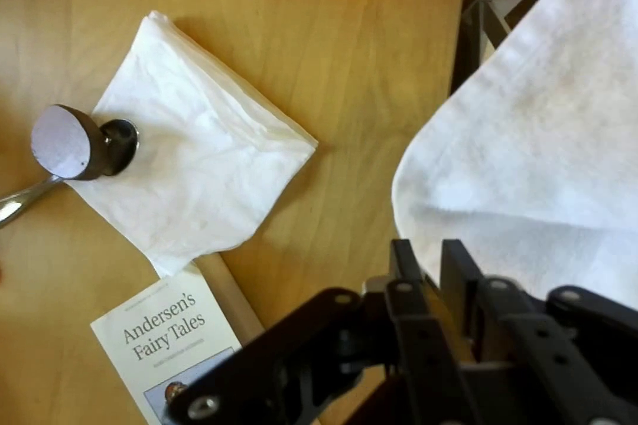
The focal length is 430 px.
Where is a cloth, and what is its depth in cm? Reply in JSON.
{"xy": [225, 151], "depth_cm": 33.0}
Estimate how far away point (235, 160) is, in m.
0.33
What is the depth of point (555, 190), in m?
0.28
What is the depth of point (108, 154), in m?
0.34
